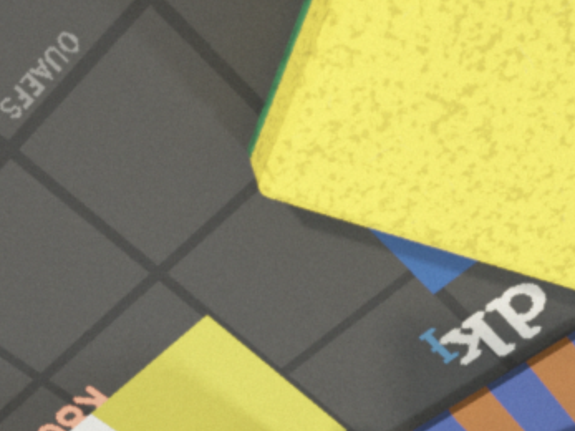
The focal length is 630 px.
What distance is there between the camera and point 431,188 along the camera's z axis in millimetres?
134

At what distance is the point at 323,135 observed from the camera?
4.94 inches

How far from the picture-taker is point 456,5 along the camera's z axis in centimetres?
12.0

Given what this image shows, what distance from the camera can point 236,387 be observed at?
0.590ft

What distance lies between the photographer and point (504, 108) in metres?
0.13

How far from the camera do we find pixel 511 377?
19.1 centimetres

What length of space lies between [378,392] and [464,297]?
3.7cm

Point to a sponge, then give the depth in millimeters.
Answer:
(489, 108), 129 millimeters

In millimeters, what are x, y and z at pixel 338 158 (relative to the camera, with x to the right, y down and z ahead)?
(10, -11, 128)

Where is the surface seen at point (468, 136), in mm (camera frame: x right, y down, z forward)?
(35, -15, 131)

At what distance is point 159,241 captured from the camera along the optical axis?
0.16 m

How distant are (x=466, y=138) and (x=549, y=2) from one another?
1.06 inches

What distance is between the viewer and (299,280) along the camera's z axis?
0.552ft
